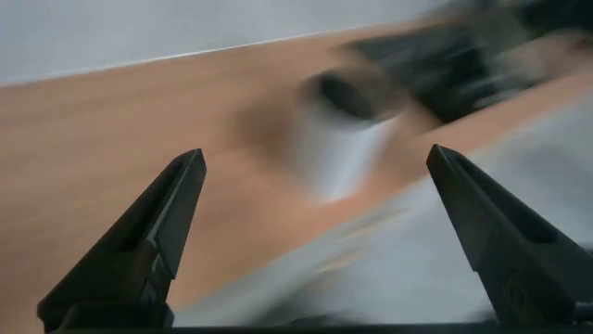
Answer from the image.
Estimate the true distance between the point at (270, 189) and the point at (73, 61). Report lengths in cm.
54.0 centimetres

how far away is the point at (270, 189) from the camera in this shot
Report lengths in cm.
59.5 centimetres

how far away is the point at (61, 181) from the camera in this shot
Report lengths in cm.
50.2 centimetres

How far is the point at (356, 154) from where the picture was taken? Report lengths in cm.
49.7 centimetres

